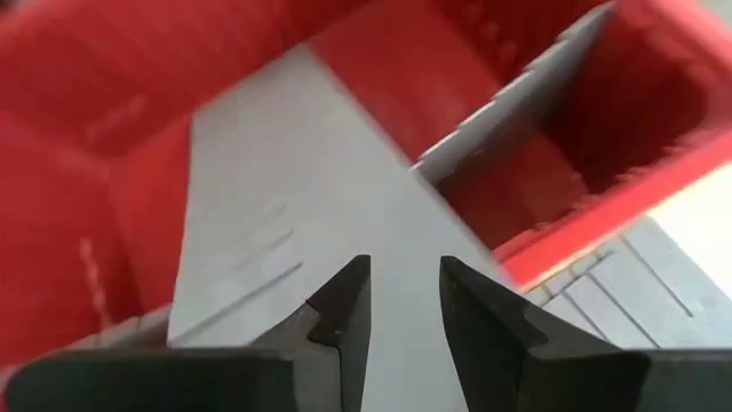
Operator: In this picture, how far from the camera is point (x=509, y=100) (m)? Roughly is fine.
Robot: 0.26 m
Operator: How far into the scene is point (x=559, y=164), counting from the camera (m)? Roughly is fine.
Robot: 0.41 m
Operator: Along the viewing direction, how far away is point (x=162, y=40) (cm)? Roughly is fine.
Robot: 42 cm
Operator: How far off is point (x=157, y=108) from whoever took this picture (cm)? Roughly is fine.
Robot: 49 cm
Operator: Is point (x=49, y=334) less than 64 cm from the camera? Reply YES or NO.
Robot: YES
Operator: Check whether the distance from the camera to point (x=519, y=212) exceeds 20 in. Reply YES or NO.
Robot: NO
